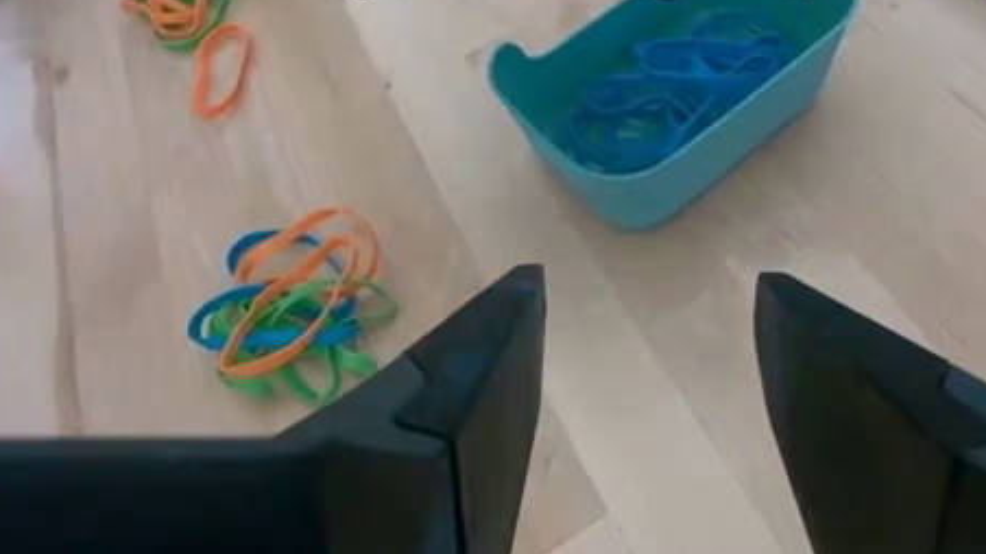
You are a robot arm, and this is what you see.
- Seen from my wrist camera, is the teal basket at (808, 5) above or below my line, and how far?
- Up: 0.013 m.
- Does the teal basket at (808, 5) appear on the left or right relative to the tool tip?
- Right.
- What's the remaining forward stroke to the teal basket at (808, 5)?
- 0.249 m.
